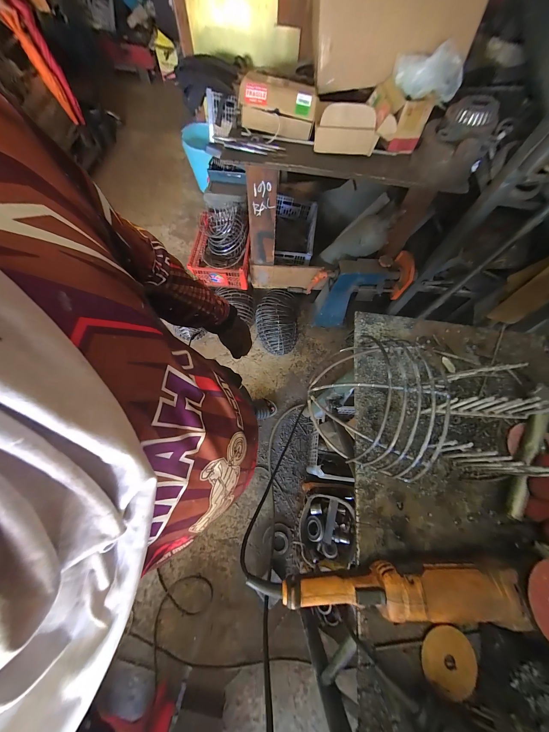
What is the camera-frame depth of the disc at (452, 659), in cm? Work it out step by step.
Edge pixels: (450, 625), (450, 700)
Real span across the line of sight ~ 10.3 cm
Apparent span = 700 - 625 = 75 px
Focal length ~ 240 px
Depth = focal length * real span / apparent span = 240 * 10.3 / 75 = 33.0 cm
